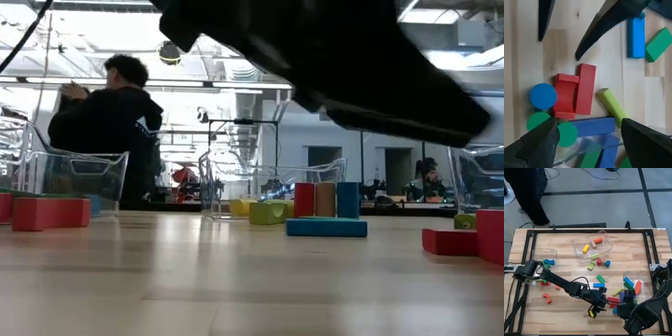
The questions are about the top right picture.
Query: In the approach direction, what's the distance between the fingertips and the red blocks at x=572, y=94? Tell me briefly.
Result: Something like 5.2 in.
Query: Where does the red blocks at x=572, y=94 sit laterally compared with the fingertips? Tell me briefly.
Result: 0.6 in to the left.
